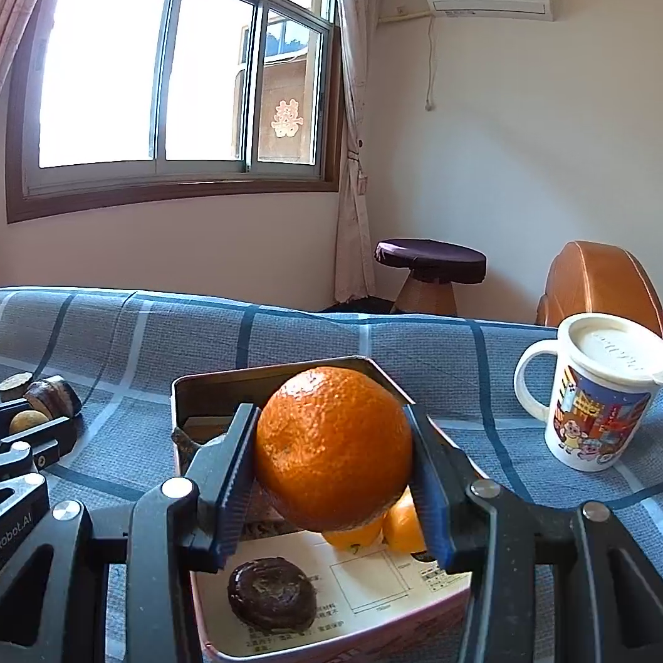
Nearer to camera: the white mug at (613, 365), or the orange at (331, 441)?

Pretty sure it's the orange.

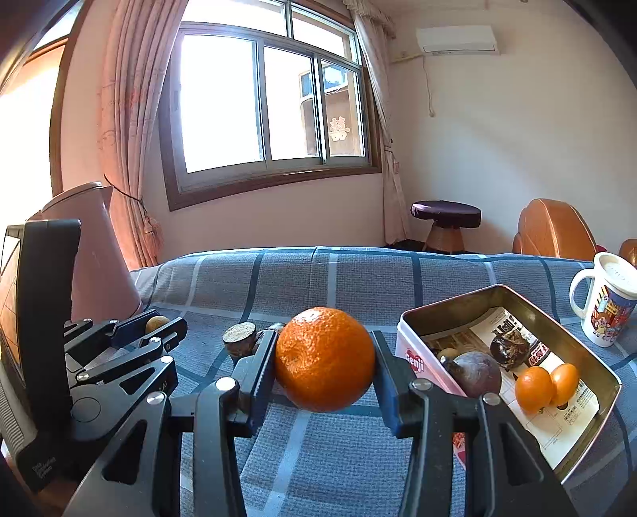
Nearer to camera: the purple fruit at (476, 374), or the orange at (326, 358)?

Pretty sure it's the orange.

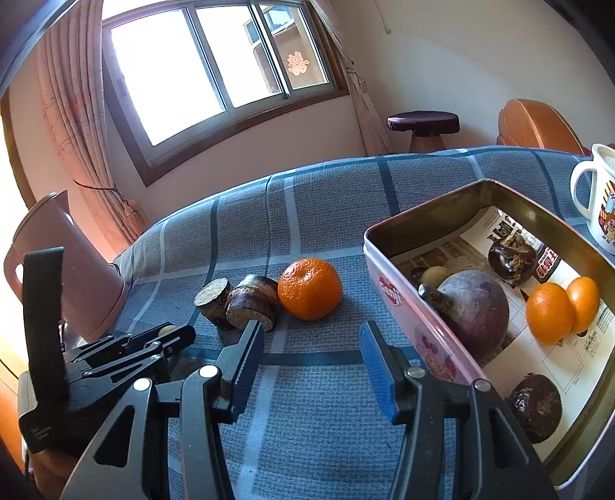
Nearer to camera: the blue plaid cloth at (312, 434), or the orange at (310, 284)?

Pretty sure it's the blue plaid cloth.

